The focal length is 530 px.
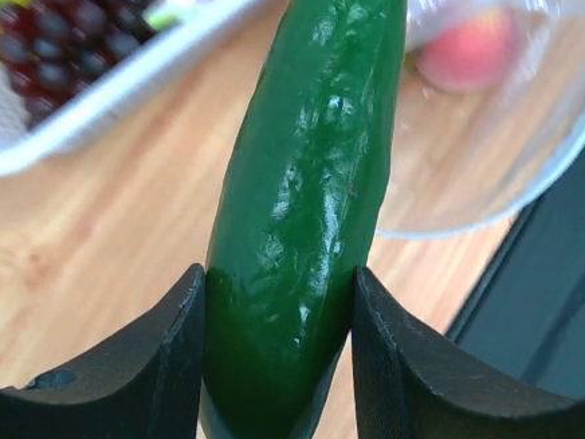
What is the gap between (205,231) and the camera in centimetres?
39.2

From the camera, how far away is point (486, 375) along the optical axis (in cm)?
7.6

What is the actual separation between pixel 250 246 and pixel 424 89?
320 mm

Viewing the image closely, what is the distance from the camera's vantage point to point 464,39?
33.1 cm

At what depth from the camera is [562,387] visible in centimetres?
37.0

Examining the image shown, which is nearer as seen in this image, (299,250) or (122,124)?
(299,250)

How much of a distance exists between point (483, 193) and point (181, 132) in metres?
0.24

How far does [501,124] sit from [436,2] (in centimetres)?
18.7

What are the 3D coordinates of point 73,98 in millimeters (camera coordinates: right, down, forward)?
(-146, -81, 343)

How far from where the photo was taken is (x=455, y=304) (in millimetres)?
384

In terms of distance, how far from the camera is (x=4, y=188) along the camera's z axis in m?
0.40

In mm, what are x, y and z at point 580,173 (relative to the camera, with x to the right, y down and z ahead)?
(219, -35, 398)

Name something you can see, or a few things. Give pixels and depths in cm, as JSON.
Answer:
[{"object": "pink peach", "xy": [464, 49], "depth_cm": 33.7}, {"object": "dark green cucumber", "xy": [306, 181], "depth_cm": 13.0}]

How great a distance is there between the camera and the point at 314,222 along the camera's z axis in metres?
0.13

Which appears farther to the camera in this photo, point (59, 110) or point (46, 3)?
point (59, 110)

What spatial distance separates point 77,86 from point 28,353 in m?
0.20

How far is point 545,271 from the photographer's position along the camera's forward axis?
0.39 meters
